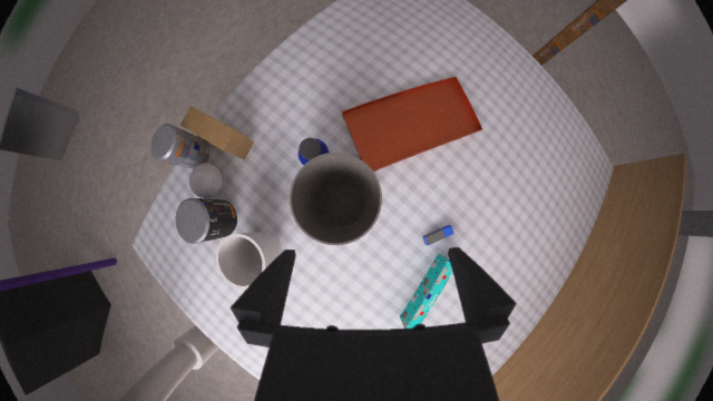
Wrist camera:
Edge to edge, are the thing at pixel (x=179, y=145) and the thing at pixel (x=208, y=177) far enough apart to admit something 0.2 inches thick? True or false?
True

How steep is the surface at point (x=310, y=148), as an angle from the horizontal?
0 degrees

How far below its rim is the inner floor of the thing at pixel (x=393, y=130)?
0.5 inches

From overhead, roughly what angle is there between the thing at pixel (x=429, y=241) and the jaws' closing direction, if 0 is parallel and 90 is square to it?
21 degrees

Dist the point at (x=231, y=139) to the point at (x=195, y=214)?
5.3 inches

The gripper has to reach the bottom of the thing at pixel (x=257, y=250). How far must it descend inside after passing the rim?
4.1 inches

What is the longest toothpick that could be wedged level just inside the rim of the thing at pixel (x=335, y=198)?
3.8 inches

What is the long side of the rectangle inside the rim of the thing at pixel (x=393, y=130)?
9.9 inches

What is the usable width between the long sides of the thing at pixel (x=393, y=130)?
4.8 inches

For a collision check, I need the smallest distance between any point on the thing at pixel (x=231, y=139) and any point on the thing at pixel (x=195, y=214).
3.4 inches

